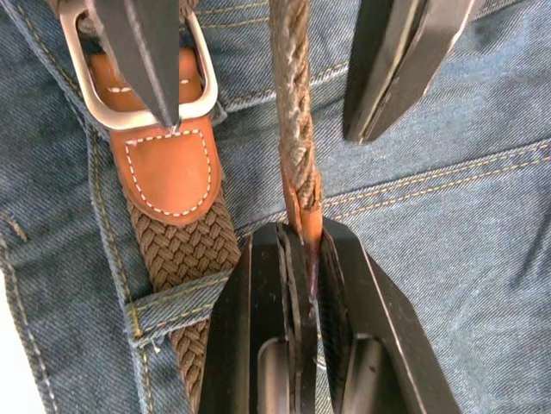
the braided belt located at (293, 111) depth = 3 in
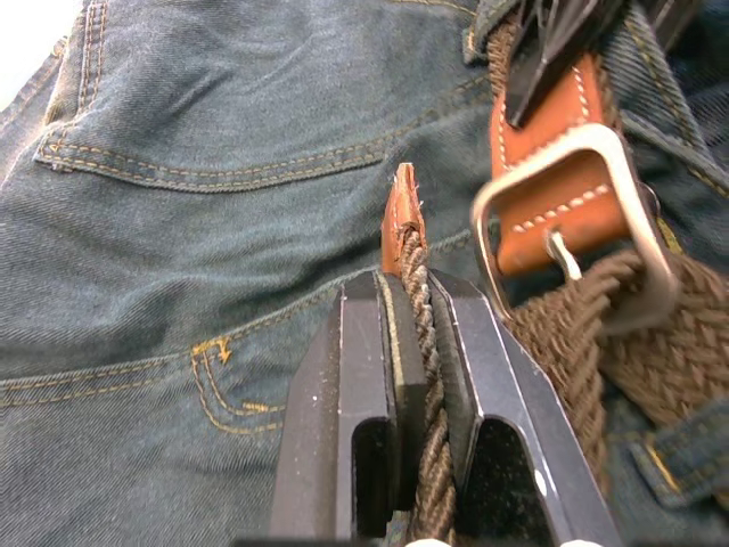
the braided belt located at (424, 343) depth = 3 in
